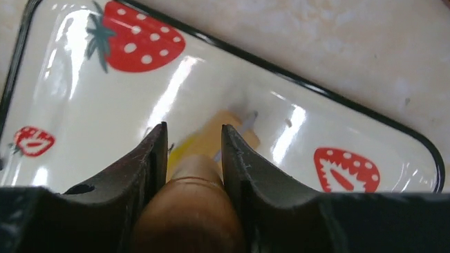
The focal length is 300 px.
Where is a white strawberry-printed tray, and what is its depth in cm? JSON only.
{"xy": [117, 71], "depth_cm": 23.5}
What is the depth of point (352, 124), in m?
0.225
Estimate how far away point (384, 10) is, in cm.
20.6
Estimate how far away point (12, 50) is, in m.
0.241
